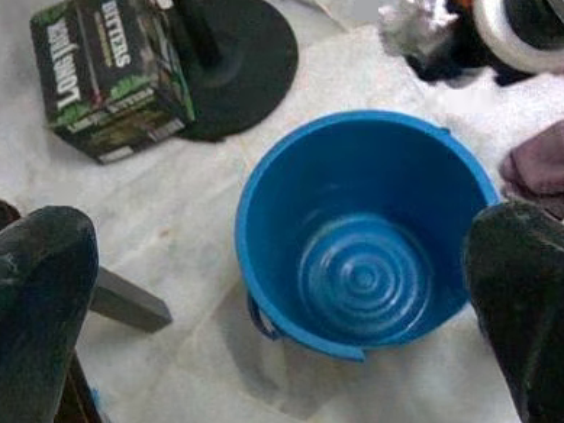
Operator: farther from camera: the paper seen at 408,21 or the point at 268,39?
1) the point at 268,39
2) the paper seen at 408,21
Robot: 1)
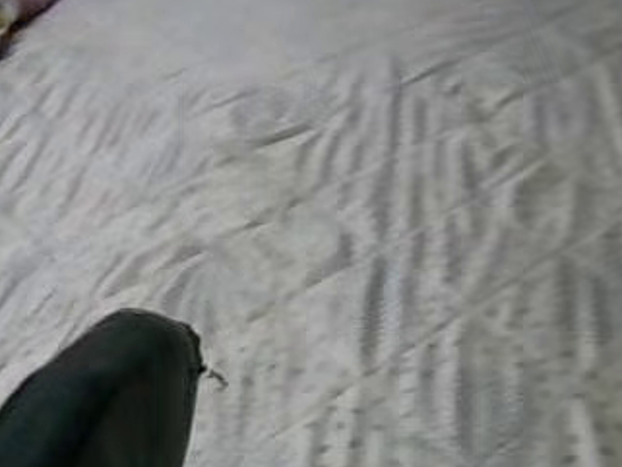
Operator: farther from camera: the point at 33,59 or the point at 45,229?
1) the point at 33,59
2) the point at 45,229
Robot: 1)
